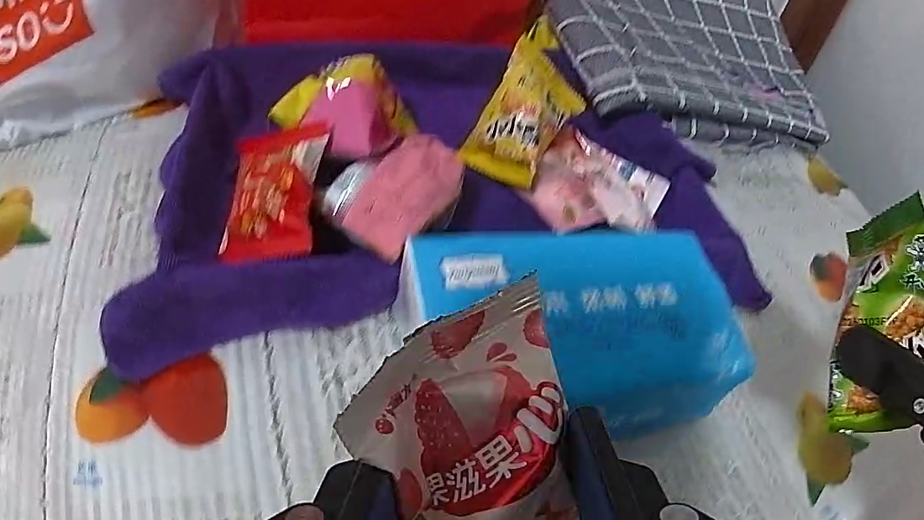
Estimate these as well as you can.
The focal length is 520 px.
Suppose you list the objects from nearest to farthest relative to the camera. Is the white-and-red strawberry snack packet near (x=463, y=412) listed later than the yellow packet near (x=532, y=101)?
no
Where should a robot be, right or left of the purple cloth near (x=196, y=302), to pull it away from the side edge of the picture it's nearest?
right
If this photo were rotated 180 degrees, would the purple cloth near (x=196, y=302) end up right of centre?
yes
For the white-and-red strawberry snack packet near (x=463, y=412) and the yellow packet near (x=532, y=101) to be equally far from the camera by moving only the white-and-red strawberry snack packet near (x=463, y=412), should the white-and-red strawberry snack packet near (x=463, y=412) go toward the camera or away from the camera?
away from the camera
